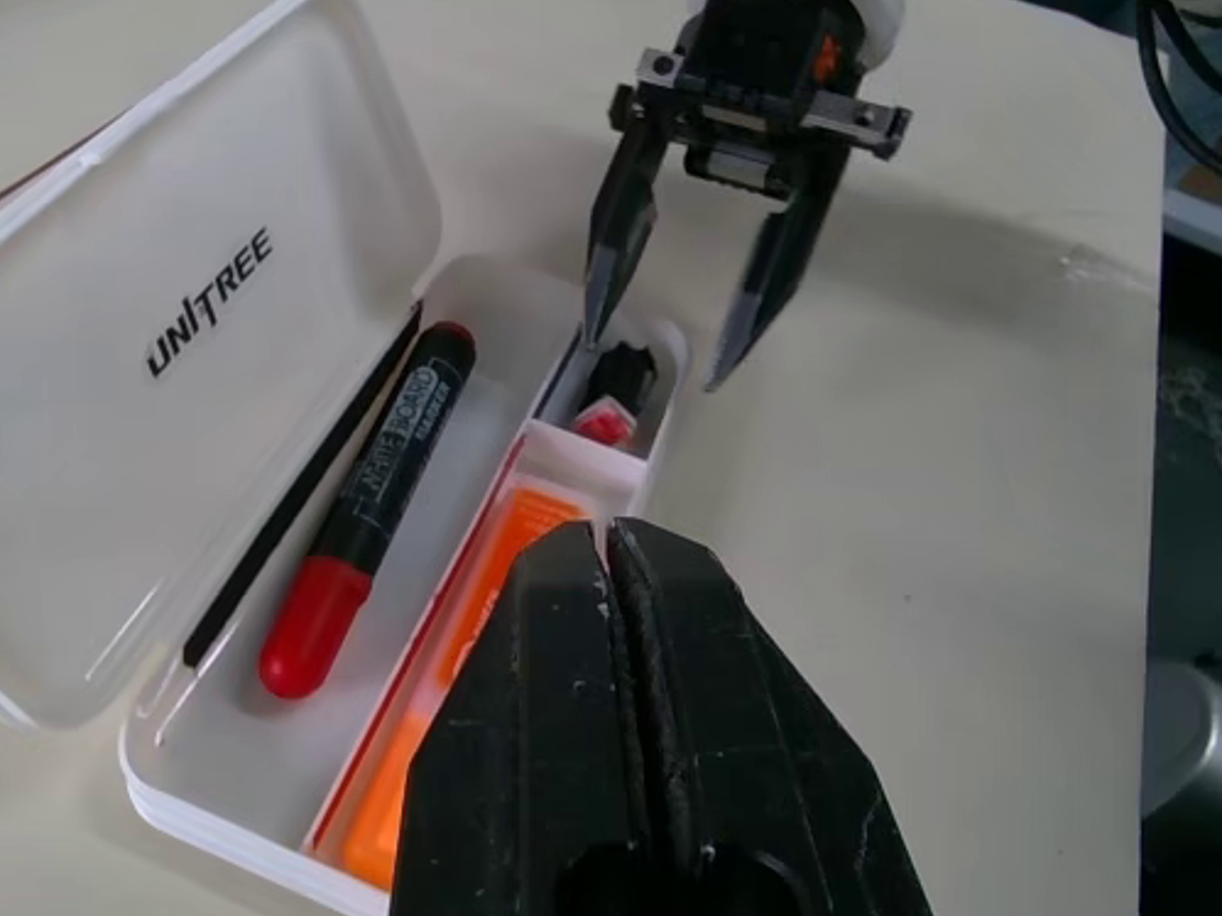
How much jaw opening does the red marker near (331, 586) require? Use cm. Number only.
1.7
distance from camera to the orange highlighter? Use cm. Number only.
25.9
Roughly how far is the orange highlighter near (527, 513) from the red marker near (331, 586) in the actual scene? Use cm. Number only.
5.6
